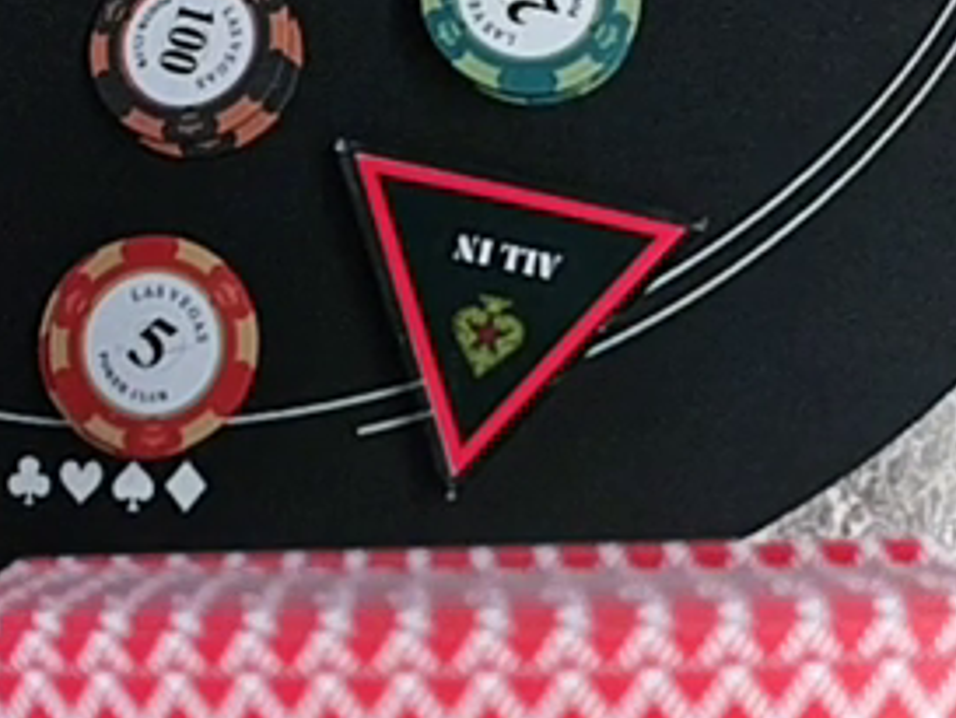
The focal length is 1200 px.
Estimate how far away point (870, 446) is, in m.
0.22
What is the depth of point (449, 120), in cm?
22.2
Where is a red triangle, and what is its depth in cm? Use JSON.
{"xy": [383, 180], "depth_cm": 21.4}
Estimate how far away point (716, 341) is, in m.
0.22
